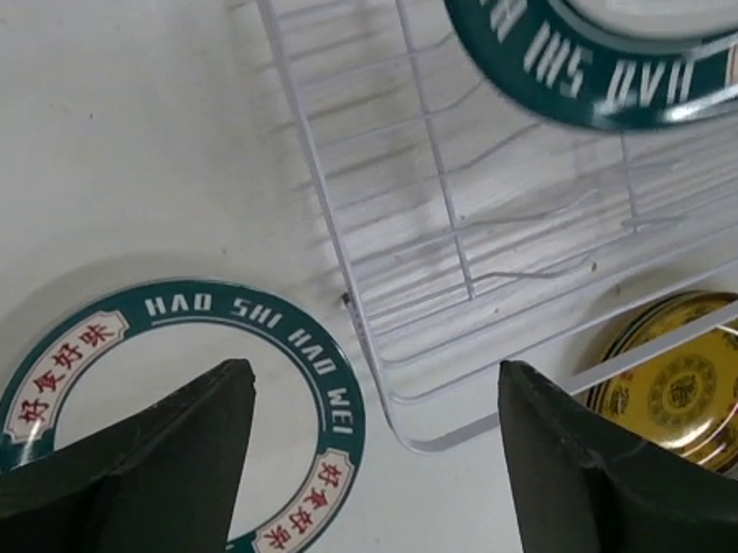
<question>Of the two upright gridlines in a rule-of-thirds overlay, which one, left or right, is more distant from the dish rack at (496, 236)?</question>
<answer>Left</answer>
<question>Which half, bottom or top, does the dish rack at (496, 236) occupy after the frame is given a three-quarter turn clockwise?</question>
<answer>Top</answer>
